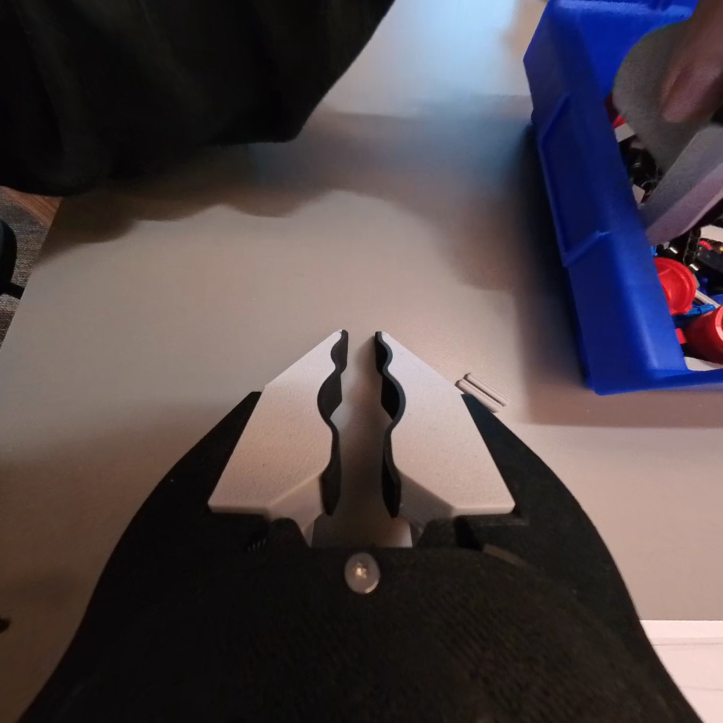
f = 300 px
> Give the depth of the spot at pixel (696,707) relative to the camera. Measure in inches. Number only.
4.7
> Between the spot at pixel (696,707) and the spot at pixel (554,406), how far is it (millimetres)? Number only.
123
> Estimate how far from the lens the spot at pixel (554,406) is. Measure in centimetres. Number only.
14.9
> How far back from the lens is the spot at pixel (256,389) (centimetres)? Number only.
14.7
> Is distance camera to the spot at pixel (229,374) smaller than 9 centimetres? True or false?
False.
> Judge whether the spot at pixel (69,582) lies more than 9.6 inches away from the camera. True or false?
False.
